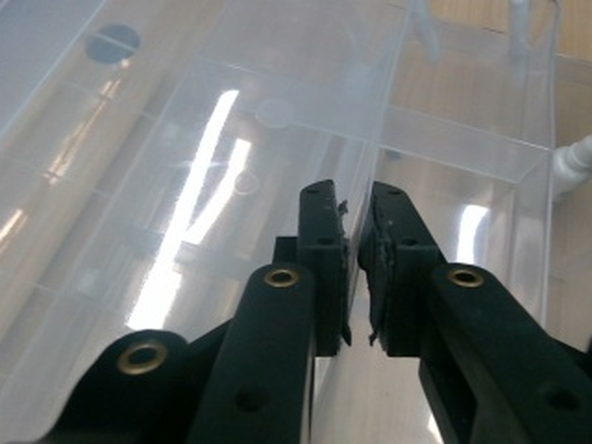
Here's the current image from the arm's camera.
<question>What's the camera depth reading for the small white moulded peg at pixel [581, 147], in millimetres? Return JSON.</question>
<answer>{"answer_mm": 250}</answer>
<question>Determine whether the point at [167, 400] is positioned farther from the camera than the point at [60, 370]. Return JSON.</question>
<answer>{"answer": false}</answer>
<question>Please tell me whether the point at [34, 182] or the point at [47, 378] is farther from the camera. Return JSON.</question>
<answer>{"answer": "point at [34, 182]"}</answer>
<question>How far away does the point at [86, 158] sit from the point where this was shot, in millimetres? Return JSON.</question>
<answer>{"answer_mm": 333}</answer>
